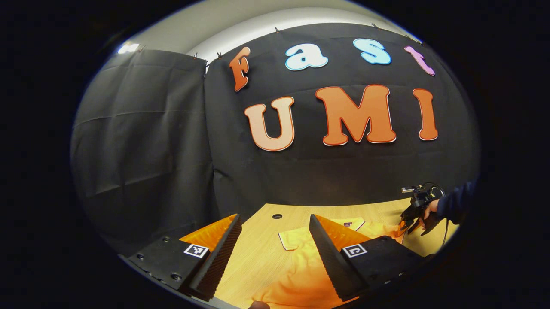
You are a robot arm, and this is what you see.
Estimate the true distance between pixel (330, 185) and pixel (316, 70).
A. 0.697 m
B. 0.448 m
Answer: A. 0.697 m
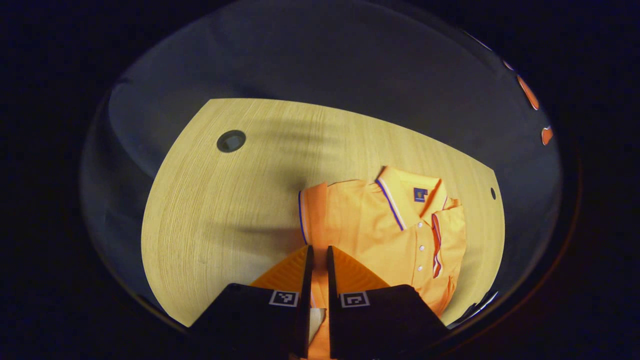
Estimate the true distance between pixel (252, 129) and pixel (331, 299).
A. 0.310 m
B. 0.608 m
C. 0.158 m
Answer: A. 0.310 m
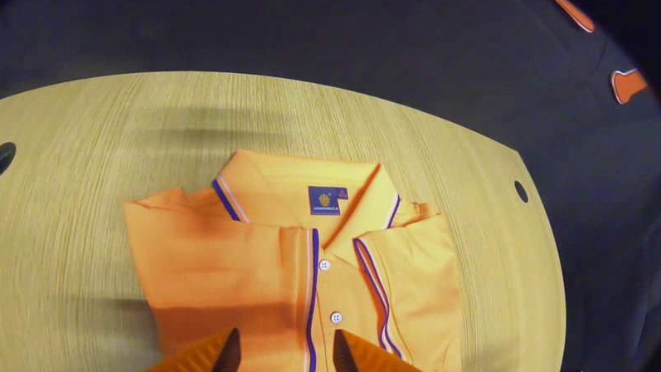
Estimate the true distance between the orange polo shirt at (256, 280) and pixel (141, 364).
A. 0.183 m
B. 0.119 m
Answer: B. 0.119 m
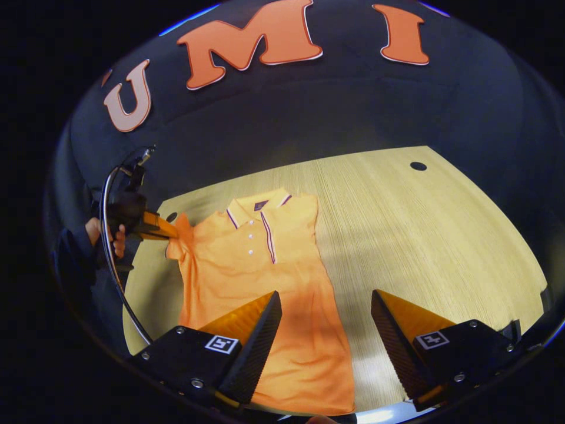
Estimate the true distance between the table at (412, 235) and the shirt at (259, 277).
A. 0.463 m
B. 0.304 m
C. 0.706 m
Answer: B. 0.304 m
